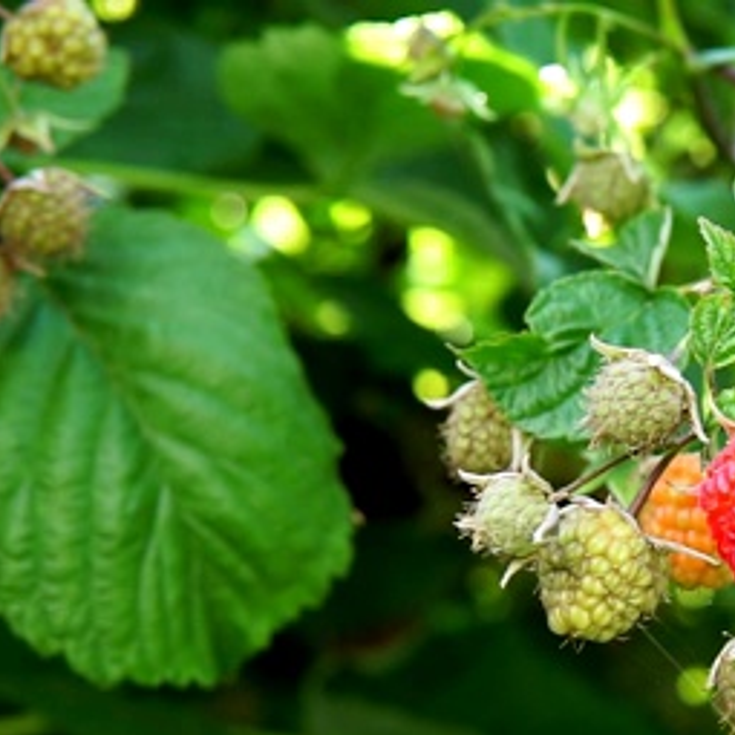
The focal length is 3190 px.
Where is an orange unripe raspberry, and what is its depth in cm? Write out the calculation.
Pixel: (684, 526)
Endpoints: (670, 462), (701, 586)
Apparent size = sqrt((701 - 670)^2 + (586 - 462)^2) = 128 px
Actual size: about 1.4 cm
Distance = focal length * actual size / apparent size = 3190 * 1.4 / 128 = 34.9 cm
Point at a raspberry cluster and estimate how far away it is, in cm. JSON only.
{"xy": [730, 534], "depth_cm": 32.4}
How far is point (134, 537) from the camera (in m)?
0.43
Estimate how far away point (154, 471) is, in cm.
42.7
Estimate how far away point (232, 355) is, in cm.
42.9
